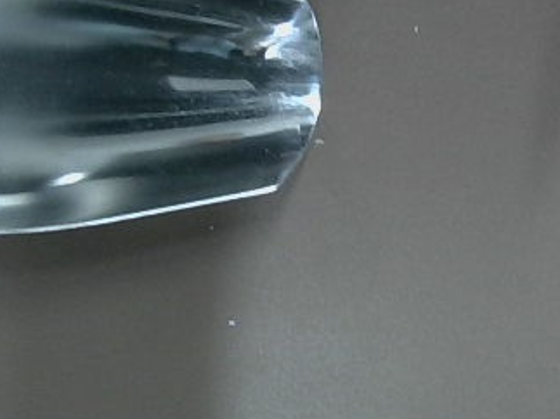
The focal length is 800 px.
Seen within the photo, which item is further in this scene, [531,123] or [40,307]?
[40,307]

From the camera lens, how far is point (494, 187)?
270 millimetres

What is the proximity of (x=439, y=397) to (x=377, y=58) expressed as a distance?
0.122 meters

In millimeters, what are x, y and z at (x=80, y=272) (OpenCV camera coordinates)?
(-70, 22, 286)

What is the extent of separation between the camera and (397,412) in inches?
11.30

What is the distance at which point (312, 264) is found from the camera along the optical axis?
0.917ft

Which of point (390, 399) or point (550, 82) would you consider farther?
point (390, 399)

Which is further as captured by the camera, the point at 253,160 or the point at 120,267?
the point at 120,267

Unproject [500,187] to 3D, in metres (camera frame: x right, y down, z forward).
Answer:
(0.075, -0.007, 0.270)

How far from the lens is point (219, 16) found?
255mm

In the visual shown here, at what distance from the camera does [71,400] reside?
0.295 meters

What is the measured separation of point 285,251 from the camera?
0.917 ft

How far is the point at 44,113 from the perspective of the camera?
25.0cm

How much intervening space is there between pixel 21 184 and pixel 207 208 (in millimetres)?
62

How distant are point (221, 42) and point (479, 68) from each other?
85mm

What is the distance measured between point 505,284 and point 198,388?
4.53 inches

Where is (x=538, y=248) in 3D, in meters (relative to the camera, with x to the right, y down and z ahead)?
(0.089, 0.013, 0.273)

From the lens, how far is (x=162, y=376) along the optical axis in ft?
0.954

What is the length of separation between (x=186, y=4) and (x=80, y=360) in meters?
0.133

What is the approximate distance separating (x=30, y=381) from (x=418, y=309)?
0.143 meters

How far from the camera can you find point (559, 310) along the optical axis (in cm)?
27.6
